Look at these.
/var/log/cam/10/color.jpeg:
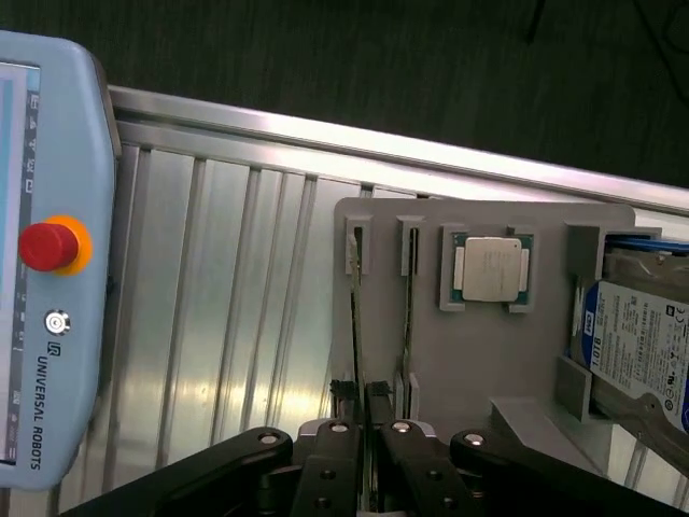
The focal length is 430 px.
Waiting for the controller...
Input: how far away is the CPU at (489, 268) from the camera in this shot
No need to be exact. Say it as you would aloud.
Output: twenty-eight centimetres
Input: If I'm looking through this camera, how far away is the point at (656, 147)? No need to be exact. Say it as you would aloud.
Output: one hundred twelve centimetres
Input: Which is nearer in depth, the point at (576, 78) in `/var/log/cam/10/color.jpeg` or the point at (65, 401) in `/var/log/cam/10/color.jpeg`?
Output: the point at (65, 401) in `/var/log/cam/10/color.jpeg`
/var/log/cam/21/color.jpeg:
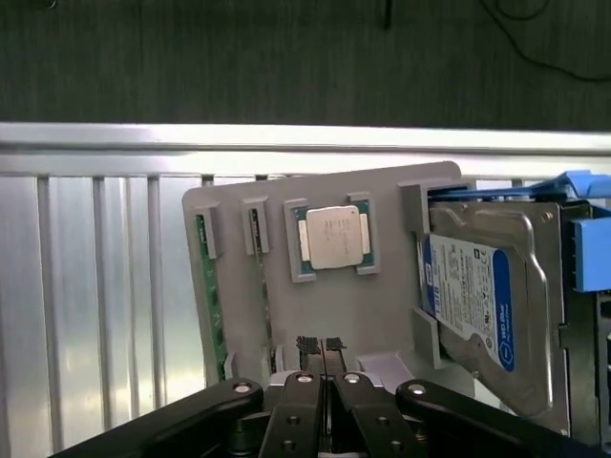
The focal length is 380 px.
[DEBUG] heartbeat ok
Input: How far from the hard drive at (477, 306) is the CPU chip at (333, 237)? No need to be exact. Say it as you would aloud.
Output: ten centimetres
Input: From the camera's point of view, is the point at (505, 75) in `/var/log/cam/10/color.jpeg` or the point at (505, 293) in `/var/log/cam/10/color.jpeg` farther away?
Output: the point at (505, 75) in `/var/log/cam/10/color.jpeg`
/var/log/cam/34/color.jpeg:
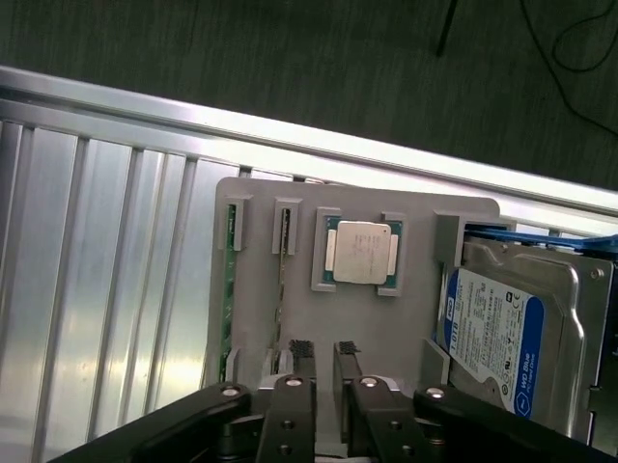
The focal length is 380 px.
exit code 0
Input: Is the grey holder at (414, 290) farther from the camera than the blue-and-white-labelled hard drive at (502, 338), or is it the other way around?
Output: the grey holder
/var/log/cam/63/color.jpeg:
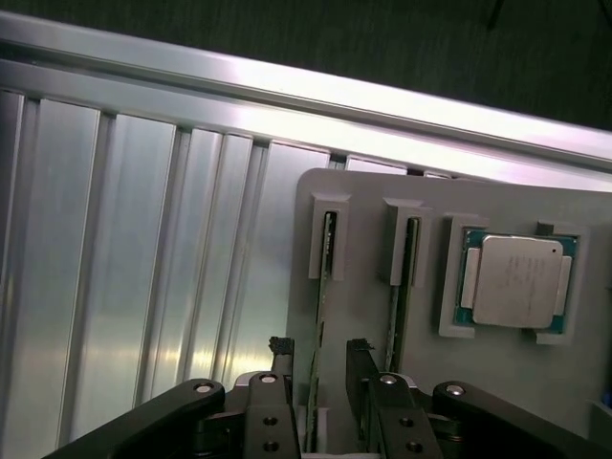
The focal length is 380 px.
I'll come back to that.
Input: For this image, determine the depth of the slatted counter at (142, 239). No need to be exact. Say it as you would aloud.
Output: nineteen centimetres
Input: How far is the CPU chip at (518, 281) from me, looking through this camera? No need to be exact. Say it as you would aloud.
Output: seventeen centimetres
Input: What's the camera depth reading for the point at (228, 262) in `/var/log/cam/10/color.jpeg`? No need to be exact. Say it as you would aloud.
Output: thirty centimetres
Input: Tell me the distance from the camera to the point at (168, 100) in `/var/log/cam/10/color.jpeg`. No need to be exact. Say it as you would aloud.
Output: twenty-nine centimetres
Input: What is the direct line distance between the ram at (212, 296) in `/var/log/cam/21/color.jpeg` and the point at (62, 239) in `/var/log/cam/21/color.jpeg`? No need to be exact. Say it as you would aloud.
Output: twelve centimetres
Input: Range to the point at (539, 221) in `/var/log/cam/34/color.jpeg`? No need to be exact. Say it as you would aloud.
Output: twenty-nine centimetres
